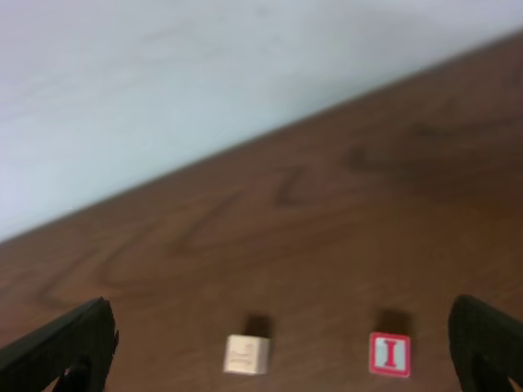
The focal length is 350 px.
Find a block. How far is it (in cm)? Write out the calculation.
Pixel: (247, 347)
Edges: (226, 353), (267, 357)
Apparent span = sqrt((267 - 226)^2 + (357 - 353)^2) = 41 px
Actual span: about 3.8 cm
Distance = focal length * actual span / apparent span = 350 * 3.8 / 41 = 32.4 cm
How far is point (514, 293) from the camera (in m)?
0.298
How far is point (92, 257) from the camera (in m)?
0.448
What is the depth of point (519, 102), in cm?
36.5
